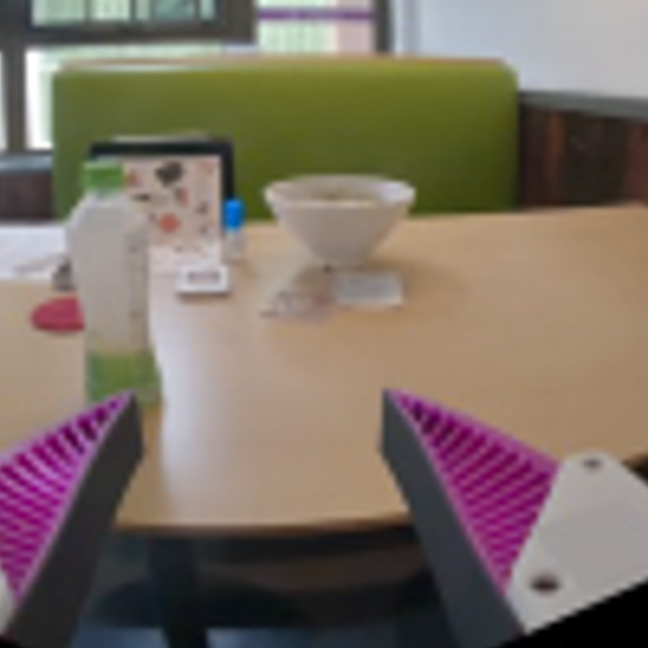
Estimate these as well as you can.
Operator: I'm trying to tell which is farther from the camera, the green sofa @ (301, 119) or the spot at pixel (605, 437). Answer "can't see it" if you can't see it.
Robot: The green sofa @ (301, 119), I'd say.
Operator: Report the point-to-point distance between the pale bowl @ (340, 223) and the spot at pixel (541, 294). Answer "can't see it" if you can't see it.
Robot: Around 10 inches.
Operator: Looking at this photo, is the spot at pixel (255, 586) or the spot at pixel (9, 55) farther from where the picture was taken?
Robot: Probably the spot at pixel (9, 55).
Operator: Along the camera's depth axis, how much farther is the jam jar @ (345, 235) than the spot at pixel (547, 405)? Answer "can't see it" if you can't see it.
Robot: can't see it
